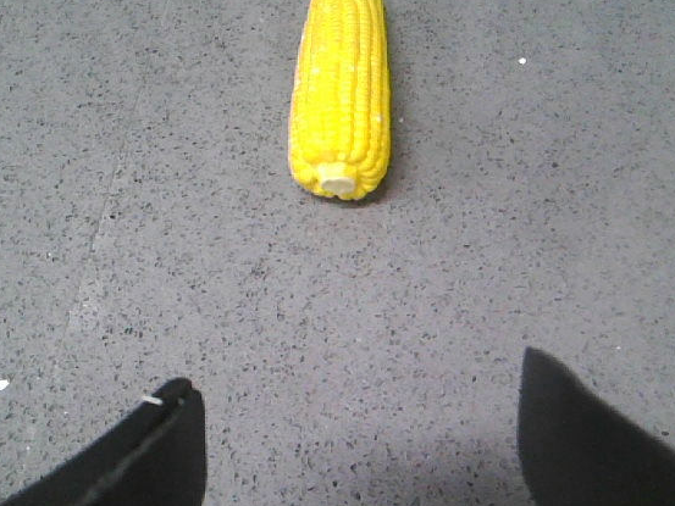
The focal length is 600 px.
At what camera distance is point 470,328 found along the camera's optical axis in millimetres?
276

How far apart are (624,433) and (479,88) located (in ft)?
0.982

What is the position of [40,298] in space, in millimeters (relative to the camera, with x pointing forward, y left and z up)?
(289, 140, -21)

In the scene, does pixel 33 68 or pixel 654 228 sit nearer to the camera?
pixel 654 228

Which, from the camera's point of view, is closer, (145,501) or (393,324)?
(145,501)

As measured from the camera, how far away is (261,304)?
11.23 inches

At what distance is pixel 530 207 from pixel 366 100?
0.101 metres

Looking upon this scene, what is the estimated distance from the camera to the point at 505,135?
33.6cm

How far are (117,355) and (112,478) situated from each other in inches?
8.11

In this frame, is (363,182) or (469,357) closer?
(469,357)

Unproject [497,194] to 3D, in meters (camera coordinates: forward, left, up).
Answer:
(0.315, -0.084, 0.031)

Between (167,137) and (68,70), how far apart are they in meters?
0.085

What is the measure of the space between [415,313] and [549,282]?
2.66 inches

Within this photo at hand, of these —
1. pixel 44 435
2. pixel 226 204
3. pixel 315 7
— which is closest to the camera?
pixel 44 435

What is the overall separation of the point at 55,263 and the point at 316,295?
5.07 inches

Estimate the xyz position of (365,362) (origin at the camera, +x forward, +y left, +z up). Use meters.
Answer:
(0.269, -0.013, -0.049)

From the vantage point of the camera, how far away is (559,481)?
0.321 feet

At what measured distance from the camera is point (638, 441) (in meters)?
0.083

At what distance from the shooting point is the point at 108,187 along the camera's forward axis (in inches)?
12.69

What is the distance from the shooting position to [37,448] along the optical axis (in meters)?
0.254

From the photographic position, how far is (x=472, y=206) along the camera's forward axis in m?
0.311

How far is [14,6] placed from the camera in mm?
399

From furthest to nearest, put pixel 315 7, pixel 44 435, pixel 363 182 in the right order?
1. pixel 315 7
2. pixel 363 182
3. pixel 44 435
